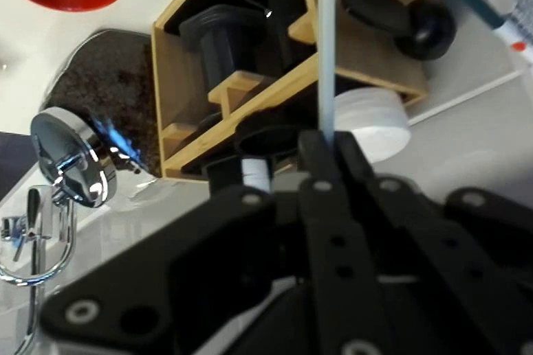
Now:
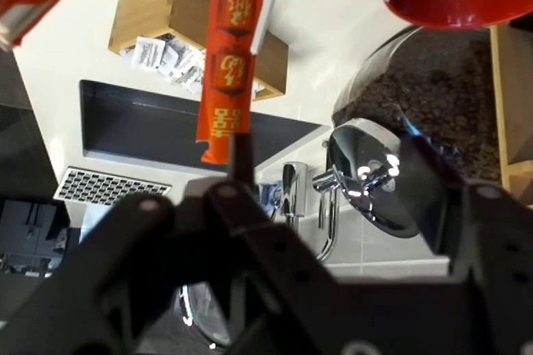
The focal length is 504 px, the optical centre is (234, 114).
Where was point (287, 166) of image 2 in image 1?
[31, 191]
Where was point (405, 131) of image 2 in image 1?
[88, 114]
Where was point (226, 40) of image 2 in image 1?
out of view
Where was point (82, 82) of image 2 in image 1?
out of view
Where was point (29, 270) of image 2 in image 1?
out of view
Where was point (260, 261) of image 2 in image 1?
on the gripper
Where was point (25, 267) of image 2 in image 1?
out of view
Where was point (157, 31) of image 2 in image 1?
out of view
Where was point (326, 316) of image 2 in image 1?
on the gripper
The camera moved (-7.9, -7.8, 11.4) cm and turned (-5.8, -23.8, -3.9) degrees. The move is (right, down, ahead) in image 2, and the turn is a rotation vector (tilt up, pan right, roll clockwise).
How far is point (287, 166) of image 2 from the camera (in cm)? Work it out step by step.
Same point in image 1: (31, 191)
Lens distortion: small
Without the rotation = (31, 191) rotated by (5.8, 23.8, 3.9) degrees = (249, 129)
Disparity in x = 249 - 287 = -38 px
Pixels from centre = 249 - 234 = 15 px
Depth = (focal length * move right - pixels from centre * move ahead) / disparity = (504 * (-7.9) - 15 * 11.4) / (-38) = (-3981.6 - 171) / (-38) = -4152.6 / (-38) = 109.3 cm
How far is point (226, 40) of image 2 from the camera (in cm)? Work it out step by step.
Same point in image 1: out of view, so can't triangulate
Estimated depth: about 22.8 cm
